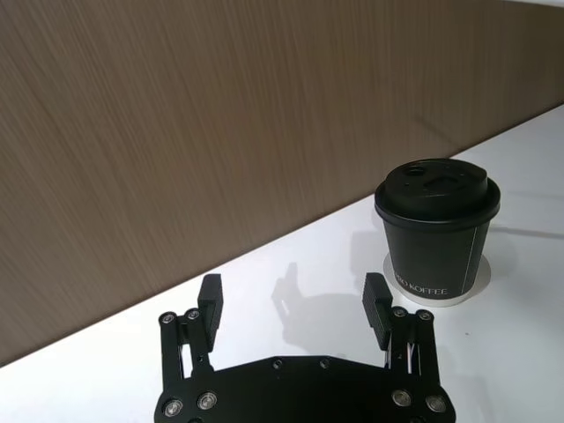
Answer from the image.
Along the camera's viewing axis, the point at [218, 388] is 3.9 inches out.
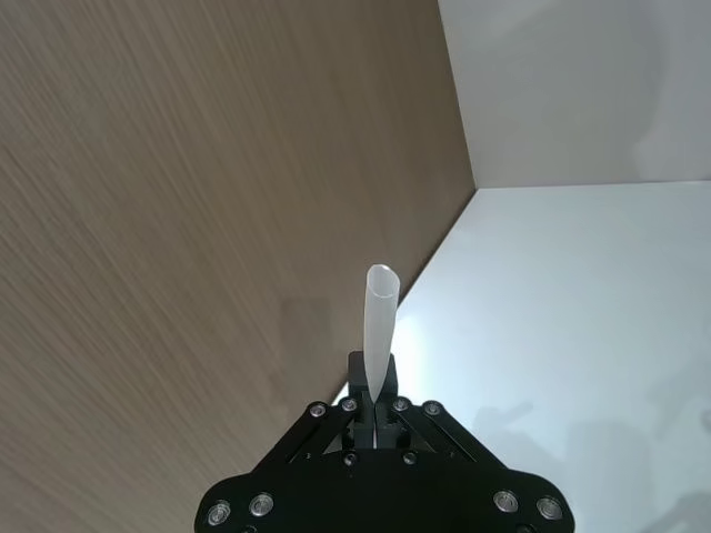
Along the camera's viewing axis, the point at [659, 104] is 22.6 inches out.
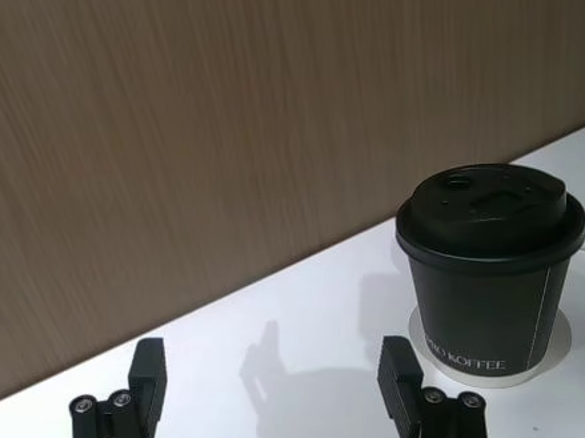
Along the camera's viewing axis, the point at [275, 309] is 15.8 inches out.
